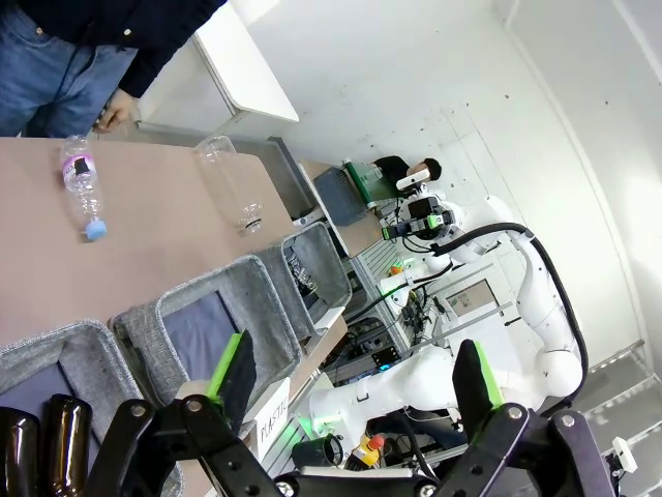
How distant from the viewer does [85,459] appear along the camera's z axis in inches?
11.72

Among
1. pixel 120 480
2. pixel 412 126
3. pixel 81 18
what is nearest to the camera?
pixel 120 480

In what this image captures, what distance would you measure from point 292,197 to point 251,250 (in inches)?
50.41

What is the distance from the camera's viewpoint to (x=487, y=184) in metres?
2.619

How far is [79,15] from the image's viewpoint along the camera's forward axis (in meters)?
0.418

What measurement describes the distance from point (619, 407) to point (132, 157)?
10.478 ft

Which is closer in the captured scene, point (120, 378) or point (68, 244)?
point (120, 378)

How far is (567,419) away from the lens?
0.083 meters

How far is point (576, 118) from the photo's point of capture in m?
2.205

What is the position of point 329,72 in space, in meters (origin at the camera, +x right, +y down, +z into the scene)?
(-0.011, -1.376, 2.635)

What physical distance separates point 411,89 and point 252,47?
4.897 feet

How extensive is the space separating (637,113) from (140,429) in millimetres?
2548

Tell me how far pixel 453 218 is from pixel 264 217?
0.486 meters

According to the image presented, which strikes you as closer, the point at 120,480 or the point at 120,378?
the point at 120,480

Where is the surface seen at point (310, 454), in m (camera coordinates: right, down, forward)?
(-0.049, 0.490, 0.832)

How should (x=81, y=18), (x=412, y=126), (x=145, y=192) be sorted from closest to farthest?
1. (x=81, y=18)
2. (x=145, y=192)
3. (x=412, y=126)

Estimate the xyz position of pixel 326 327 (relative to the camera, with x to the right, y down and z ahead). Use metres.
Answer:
(-0.010, 0.161, 0.811)

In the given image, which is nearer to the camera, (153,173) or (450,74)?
(153,173)

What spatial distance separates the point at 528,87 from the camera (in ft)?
7.738

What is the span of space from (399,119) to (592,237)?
176.2 centimetres

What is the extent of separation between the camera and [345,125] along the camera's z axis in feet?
9.481

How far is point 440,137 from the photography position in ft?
8.766

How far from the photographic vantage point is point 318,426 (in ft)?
3.091
